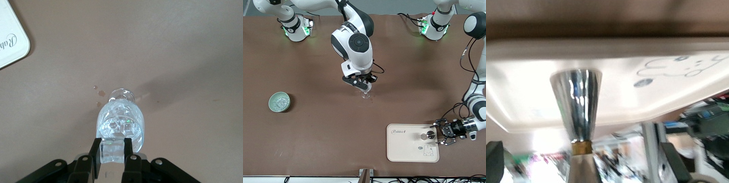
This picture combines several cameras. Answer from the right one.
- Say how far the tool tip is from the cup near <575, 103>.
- 36 millimeters
